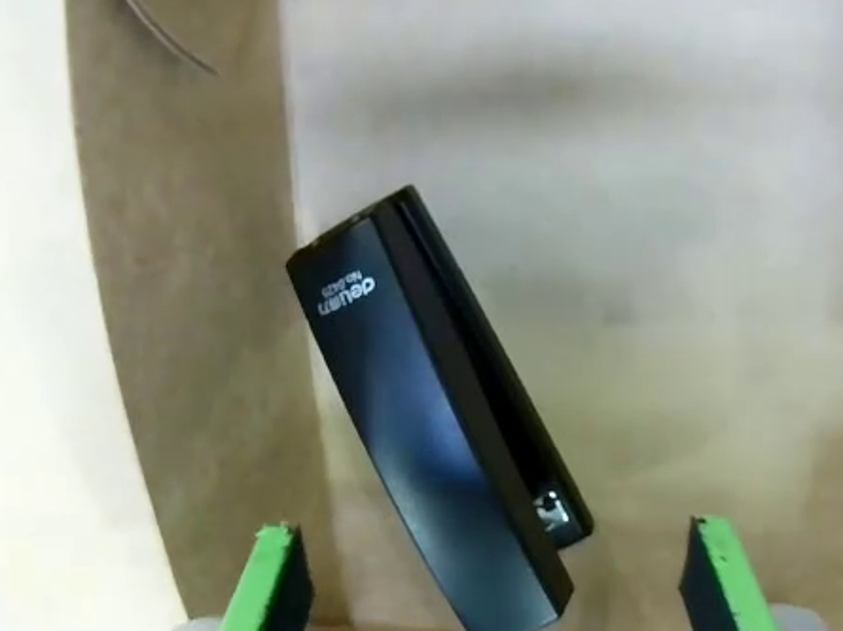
The image puts the black oblong stapler at a depth of 6.6 in.
In real life, the black oblong stapler is about 4.5 in long.
